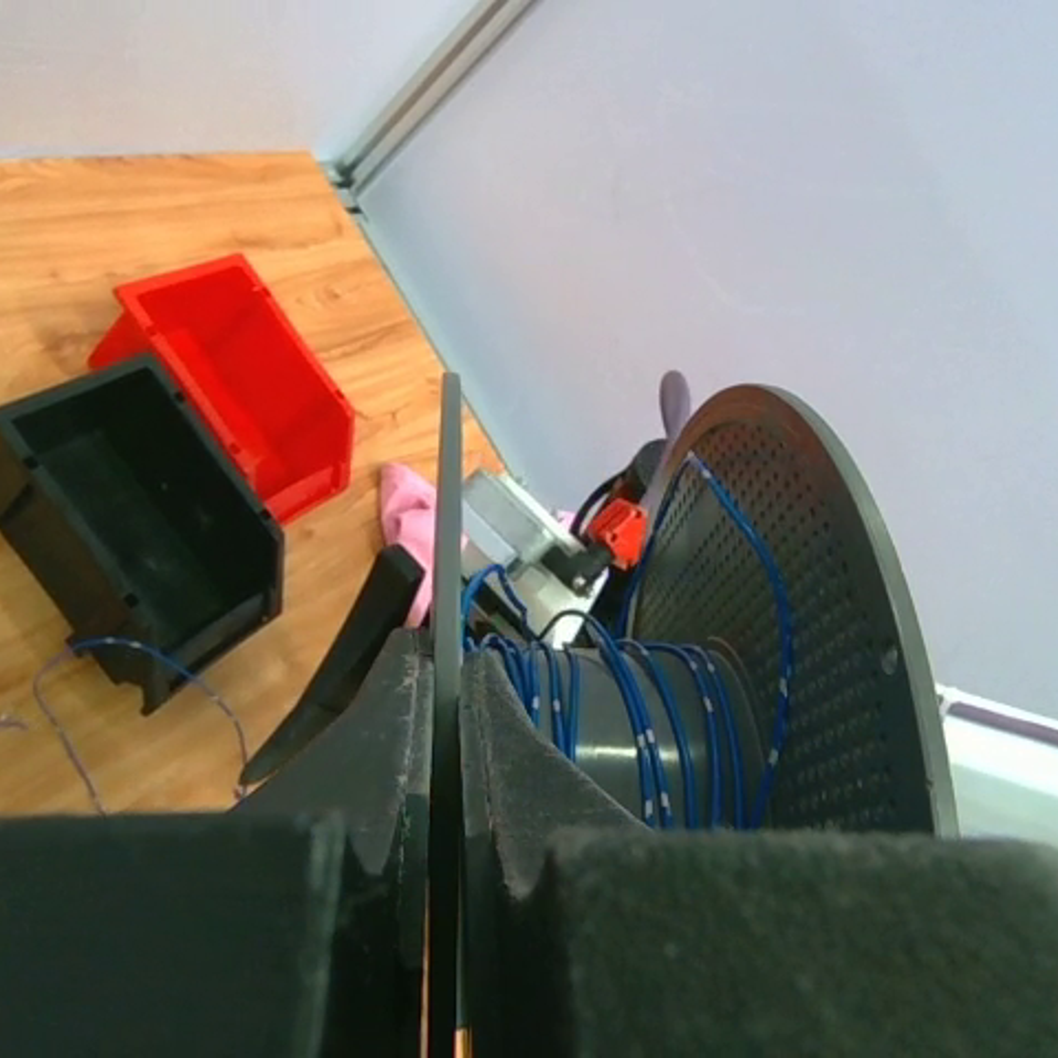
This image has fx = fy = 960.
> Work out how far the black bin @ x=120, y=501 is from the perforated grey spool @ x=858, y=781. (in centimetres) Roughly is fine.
55 cm or so.
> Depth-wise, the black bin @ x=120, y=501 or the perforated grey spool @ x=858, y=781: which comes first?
Pretty sure it's the perforated grey spool.
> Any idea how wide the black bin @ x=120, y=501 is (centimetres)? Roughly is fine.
13 cm
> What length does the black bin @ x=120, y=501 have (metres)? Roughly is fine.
Looks like 0.18 m.
